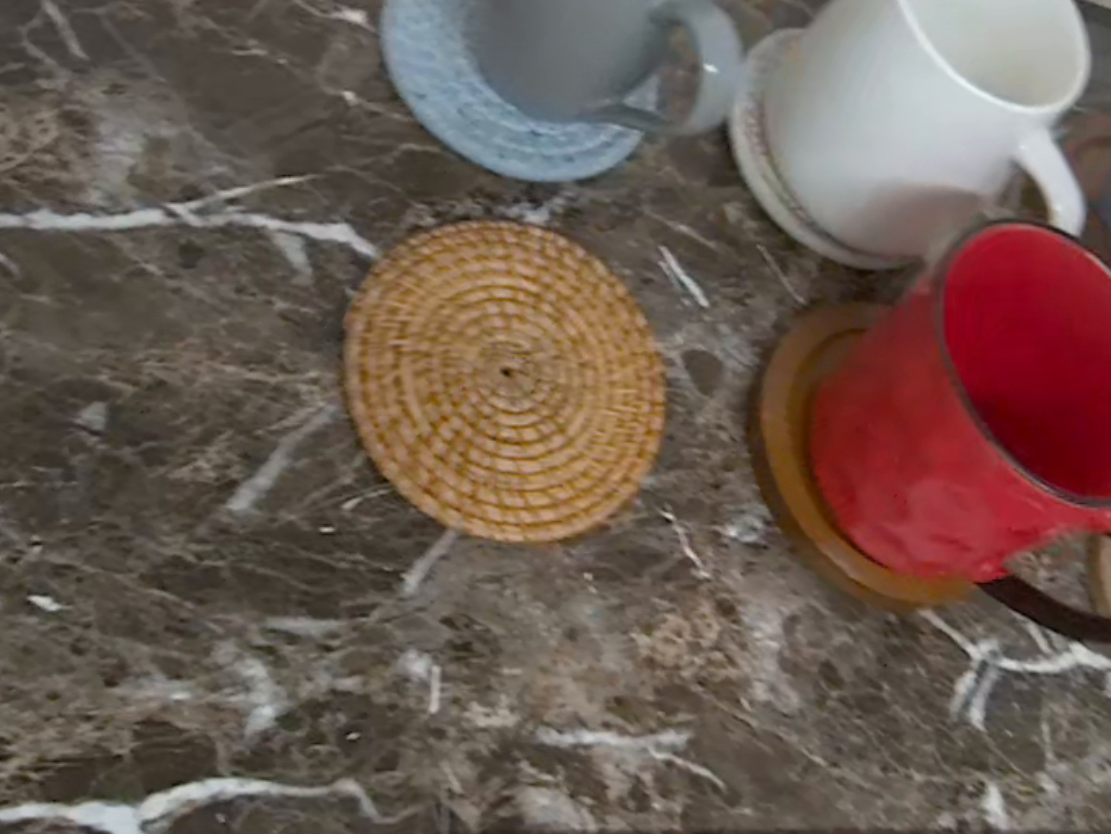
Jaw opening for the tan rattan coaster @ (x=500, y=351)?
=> A grasp on the tan rattan coaster @ (x=500, y=351) requires a jaw opening of about 105 millimeters.
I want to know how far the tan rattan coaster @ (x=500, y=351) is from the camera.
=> The tan rattan coaster @ (x=500, y=351) sits 357 millimeters from the camera.
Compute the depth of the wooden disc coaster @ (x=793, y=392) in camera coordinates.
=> The distance between the lens and the wooden disc coaster @ (x=793, y=392) is 391 millimeters.
